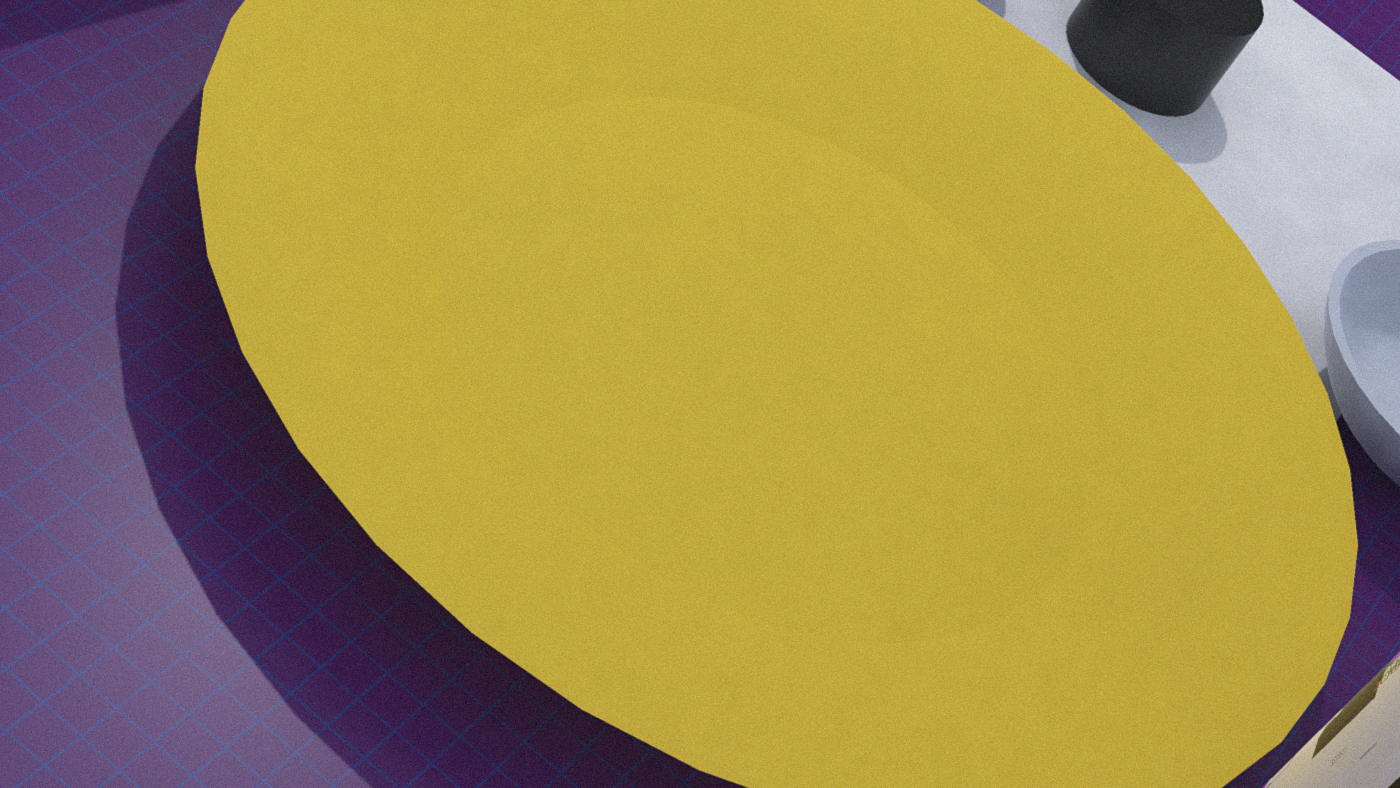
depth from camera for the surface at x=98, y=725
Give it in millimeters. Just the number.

428

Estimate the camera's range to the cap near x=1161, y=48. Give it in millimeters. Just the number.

661

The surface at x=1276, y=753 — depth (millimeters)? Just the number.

538

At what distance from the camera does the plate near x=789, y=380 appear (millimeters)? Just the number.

545

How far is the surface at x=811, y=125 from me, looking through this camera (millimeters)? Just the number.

605

